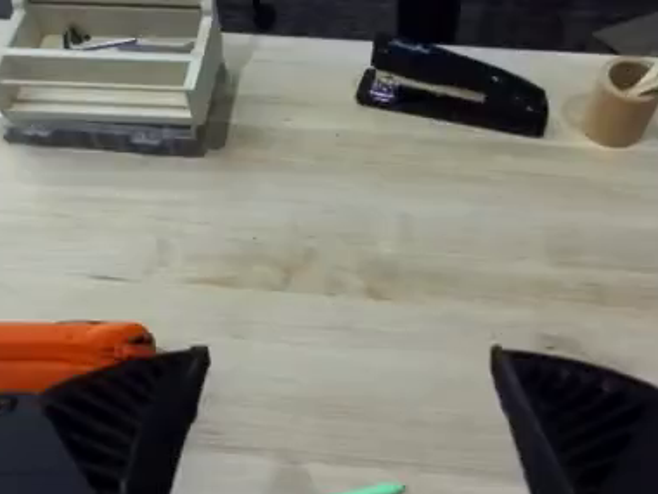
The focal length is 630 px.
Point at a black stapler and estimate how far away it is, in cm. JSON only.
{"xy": [423, 80], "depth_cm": 59.4}
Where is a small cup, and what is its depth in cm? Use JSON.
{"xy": [619, 111], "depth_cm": 56.2}
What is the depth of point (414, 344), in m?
0.498
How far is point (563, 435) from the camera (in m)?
0.136
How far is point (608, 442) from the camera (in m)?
0.132
